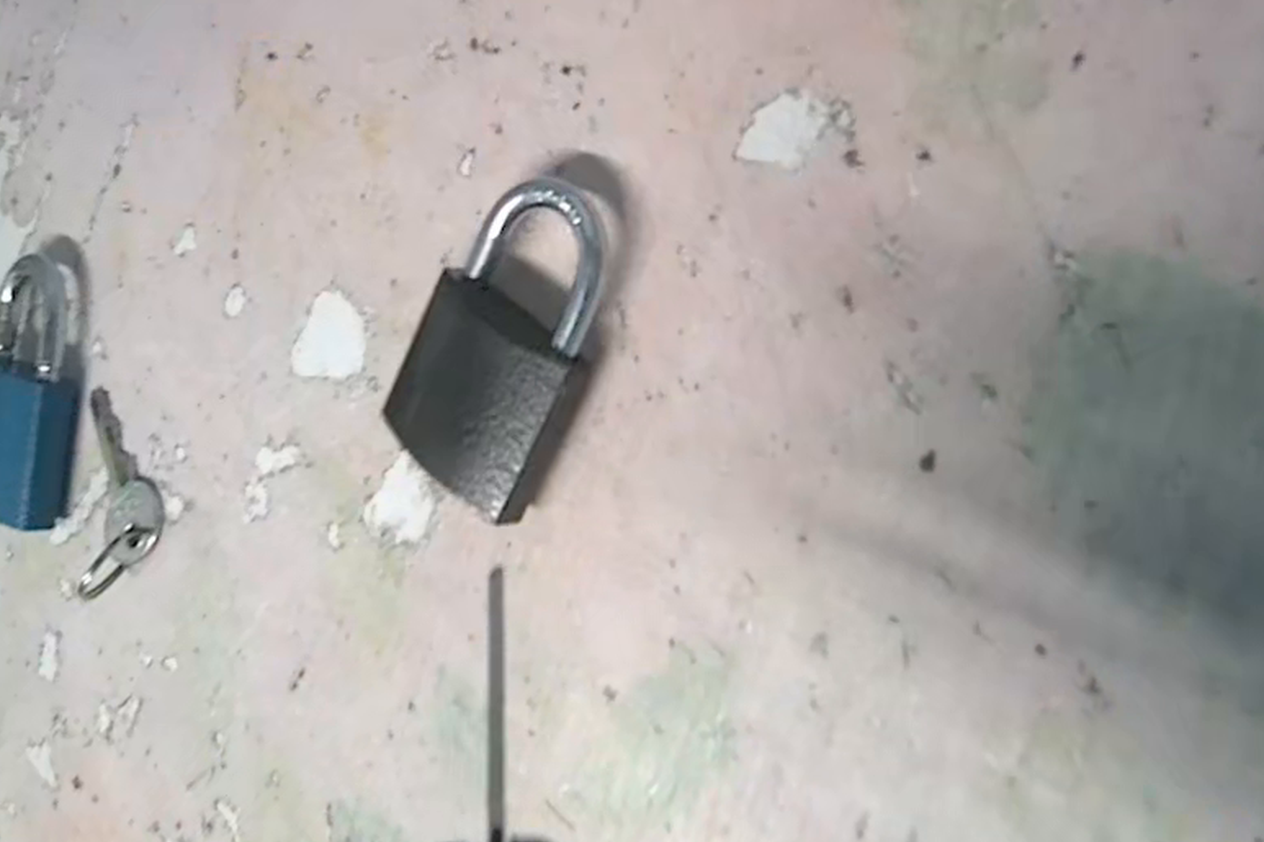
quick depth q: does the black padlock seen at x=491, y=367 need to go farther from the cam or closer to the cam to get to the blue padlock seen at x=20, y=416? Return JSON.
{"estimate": "farther"}
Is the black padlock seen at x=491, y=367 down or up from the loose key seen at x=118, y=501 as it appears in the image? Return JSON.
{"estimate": "up"}
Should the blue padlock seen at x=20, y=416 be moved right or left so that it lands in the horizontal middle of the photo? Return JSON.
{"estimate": "right"}
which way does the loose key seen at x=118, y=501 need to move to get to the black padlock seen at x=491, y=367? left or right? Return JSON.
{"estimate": "right"}
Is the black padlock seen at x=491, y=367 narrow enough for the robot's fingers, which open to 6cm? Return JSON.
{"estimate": true}
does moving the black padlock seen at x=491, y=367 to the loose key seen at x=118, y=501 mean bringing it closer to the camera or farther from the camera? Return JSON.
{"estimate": "farther"}
